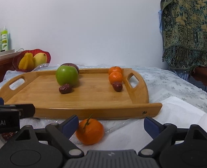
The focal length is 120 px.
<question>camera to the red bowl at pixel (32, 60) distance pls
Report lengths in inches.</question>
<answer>19.5 in</answer>
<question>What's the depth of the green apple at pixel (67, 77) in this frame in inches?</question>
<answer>11.2 in</answer>
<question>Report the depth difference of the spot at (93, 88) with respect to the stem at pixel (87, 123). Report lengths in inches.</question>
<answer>5.6 in</answer>
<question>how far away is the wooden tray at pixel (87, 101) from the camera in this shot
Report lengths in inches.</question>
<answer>9.6 in</answer>
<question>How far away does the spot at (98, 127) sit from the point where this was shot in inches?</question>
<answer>6.1 in</answer>
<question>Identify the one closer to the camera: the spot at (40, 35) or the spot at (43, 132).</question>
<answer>the spot at (43, 132)</answer>
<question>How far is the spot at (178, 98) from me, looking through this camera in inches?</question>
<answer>10.4 in</answer>
